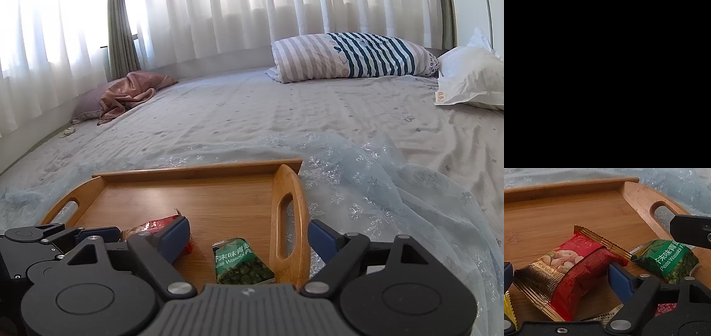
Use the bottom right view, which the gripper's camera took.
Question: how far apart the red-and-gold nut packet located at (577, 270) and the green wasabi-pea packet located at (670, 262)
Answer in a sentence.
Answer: They're about 9.0 centimetres apart.

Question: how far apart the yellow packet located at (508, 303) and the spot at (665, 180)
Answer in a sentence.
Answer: They're about 31.2 centimetres apart.

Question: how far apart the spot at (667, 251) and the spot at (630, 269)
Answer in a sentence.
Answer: They're about 4.0 centimetres apart.

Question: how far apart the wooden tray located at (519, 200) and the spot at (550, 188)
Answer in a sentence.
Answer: They're about 4.6 centimetres apart.

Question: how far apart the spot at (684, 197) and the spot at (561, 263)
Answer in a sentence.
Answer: They're about 26.6 centimetres apart.

